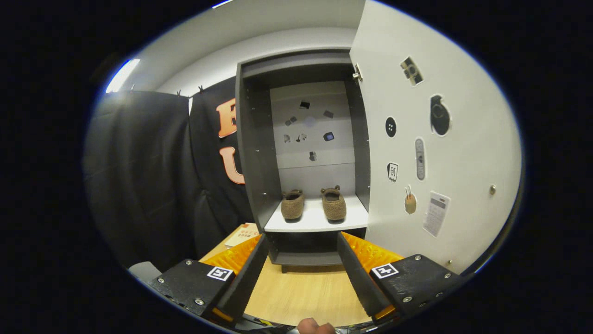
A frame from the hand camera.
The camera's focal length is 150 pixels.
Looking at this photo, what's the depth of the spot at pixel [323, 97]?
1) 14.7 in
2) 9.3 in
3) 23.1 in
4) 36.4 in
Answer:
3)
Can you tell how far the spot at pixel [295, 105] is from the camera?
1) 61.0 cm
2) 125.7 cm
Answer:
1)
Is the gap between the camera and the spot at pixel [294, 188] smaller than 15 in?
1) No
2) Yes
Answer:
1)
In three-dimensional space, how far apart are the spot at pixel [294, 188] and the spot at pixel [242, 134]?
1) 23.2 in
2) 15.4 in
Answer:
2)
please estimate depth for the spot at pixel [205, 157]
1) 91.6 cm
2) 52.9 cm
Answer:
1)
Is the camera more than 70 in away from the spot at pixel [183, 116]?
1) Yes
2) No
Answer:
2)
